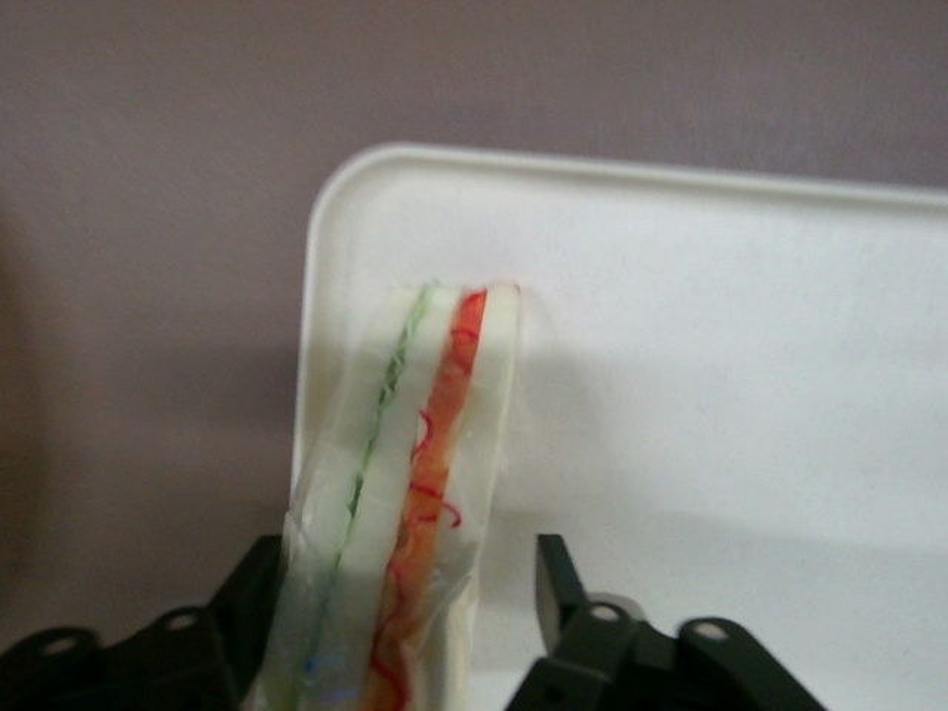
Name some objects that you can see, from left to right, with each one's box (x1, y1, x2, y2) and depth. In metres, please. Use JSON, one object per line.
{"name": "wrapped sandwich", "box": [255, 284, 520, 711], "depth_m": 0.155}
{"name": "white tray", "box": [295, 147, 948, 711], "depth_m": 0.195}

